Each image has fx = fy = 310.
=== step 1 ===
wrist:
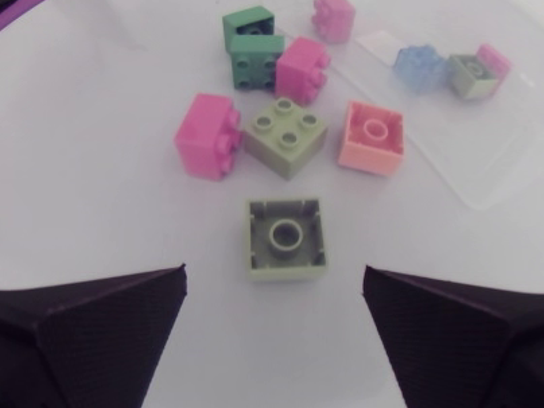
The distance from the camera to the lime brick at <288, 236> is 0.13m.
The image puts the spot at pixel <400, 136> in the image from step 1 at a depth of 0.15m.
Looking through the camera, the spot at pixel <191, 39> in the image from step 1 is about 0.22m away.
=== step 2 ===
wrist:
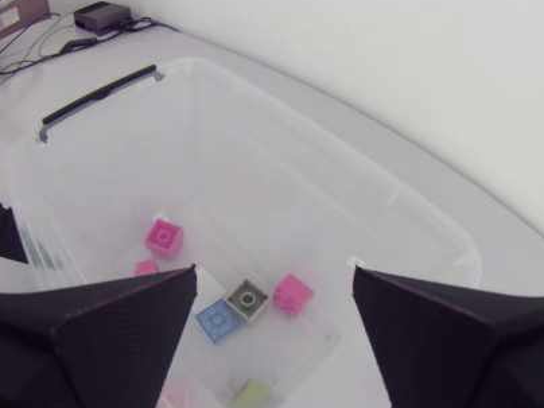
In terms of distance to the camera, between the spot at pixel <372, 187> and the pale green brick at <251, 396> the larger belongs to the pale green brick at <251, 396>.
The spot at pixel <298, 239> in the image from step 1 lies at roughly 0.12m from the camera.
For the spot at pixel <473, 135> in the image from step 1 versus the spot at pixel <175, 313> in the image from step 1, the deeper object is the spot at pixel <473, 135> in the image from step 1.
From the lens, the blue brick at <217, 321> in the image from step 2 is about 0.26m away.
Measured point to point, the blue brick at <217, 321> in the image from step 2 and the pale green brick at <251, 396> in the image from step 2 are 0.08m apart.
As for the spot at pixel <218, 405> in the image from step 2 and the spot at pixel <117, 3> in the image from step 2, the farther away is the spot at pixel <117, 3> in the image from step 2.
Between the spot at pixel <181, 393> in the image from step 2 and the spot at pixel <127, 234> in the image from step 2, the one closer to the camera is the spot at pixel <181, 393> in the image from step 2.
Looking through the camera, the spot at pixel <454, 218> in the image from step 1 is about 0.15m away.
